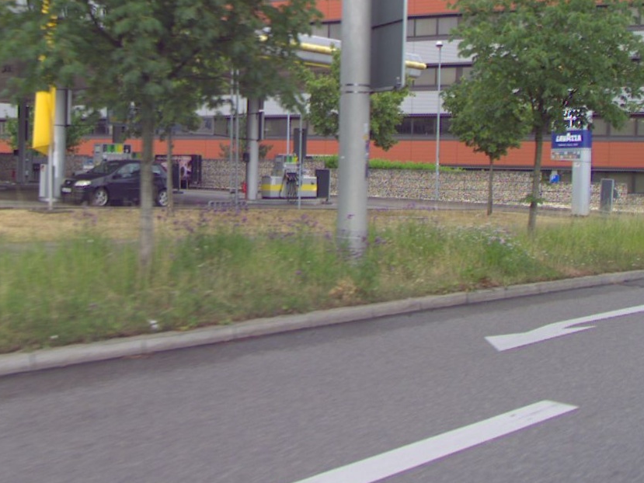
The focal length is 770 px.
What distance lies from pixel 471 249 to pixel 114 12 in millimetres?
7746

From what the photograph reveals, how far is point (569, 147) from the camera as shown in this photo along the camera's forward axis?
108 ft

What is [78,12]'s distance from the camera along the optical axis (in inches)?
313

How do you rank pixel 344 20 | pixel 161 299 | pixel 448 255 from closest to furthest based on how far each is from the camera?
1. pixel 161 299
2. pixel 344 20
3. pixel 448 255

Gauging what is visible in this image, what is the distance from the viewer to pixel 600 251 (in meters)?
16.3

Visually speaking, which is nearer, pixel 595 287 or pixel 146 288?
pixel 146 288

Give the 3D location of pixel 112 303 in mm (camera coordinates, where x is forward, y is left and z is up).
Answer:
(7790, 2157, -626)

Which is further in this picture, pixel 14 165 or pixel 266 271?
pixel 14 165

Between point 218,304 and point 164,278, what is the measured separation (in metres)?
0.86

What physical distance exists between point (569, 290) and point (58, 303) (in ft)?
28.4

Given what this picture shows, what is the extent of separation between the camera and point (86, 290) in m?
7.92

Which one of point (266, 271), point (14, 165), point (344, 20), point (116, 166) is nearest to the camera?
point (266, 271)

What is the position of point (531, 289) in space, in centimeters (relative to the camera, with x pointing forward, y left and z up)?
(1258, -308, -66)

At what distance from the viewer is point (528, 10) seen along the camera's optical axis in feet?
48.8

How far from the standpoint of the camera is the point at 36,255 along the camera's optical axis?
861 centimetres

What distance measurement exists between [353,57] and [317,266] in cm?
326

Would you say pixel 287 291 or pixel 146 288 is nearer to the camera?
pixel 146 288

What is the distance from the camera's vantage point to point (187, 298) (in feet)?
27.1

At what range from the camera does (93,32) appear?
25.8 ft

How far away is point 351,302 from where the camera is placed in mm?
9551

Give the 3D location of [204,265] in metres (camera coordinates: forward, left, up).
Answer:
(9.88, 1.51, -0.31)

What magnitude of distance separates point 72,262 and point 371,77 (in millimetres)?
5862

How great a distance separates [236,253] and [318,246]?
180 centimetres
